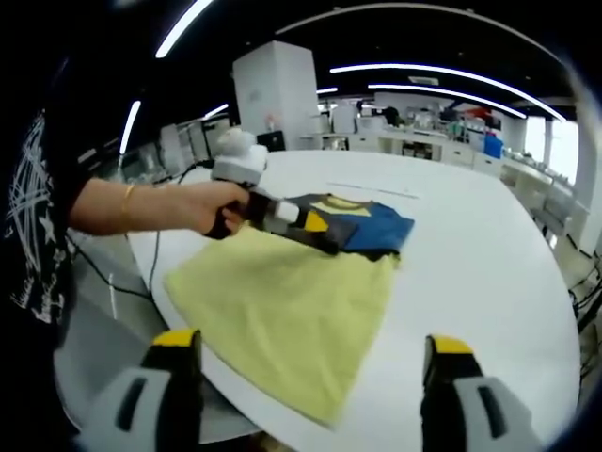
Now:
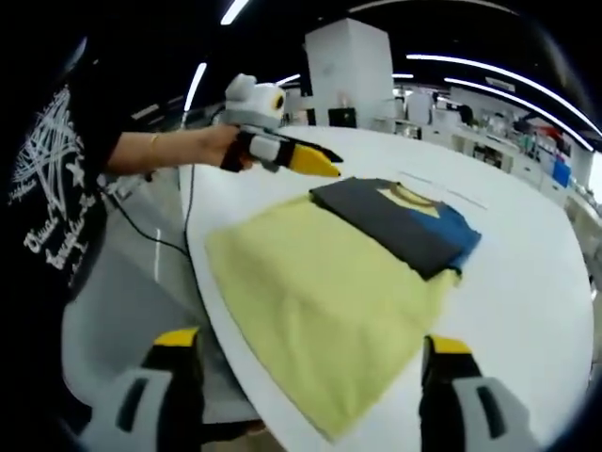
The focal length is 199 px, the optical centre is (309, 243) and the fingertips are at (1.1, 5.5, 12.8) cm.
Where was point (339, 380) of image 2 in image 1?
[314, 370]
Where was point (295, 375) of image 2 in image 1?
[274, 376]
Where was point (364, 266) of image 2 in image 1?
[310, 271]
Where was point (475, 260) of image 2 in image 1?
[412, 242]
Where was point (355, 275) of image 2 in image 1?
[303, 280]
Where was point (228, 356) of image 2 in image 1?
[208, 376]
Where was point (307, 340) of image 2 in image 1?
[276, 343]
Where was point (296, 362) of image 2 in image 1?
[271, 364]
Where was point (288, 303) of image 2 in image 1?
[252, 316]
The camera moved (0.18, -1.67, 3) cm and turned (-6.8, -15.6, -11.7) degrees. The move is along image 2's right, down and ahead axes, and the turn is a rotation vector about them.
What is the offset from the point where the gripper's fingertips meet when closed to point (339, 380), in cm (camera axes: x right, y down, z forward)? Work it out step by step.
In image 1: (314, 370)
Lens distortion: too large to triangulate
Depth ≈ 15.1 cm
Right of the camera ≈ 2.8 cm
Down from the camera ≈ 12.7 cm
From the fingertips = (right, down, depth) - fingertips = (2.8, 12.7, 15.1) - (1.1, 5.5, 12.8) = (1.7, 7.2, 2.3) cm
Is that point where the fingertips would close? no
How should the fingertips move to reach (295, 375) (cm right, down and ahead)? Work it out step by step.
In image 1: (274, 376)
Lens distortion: noticeable, but triangulation still works here
With the camera's turn undone = (274, 376) rotated by (6.8, 15.6, 11.7) degrees = (307, 338)
Disparity in y = 338 - 375 = -37 px
Pixels from centre = 338 - 243 = 95 px
Depth = (focal length * move down - pixels from centre * move ahead) / disparity = (199 * (-1.67) - 95 * 3) / (-37) = (-332.33 - 285) / (-37) = -617.33 / (-37) = 16.7 cm
Right of the camera ≈ -1.4 cm
Down from the camera ≈ 13.2 cm
From the fingertips = (right, down, depth) - fingertips = (-1.4, 13.2, 16.7) - (1.1, 5.5, 12.8) = (-2.5, 7.7, 3.9) cm
Is that point where the fingertips would close? no
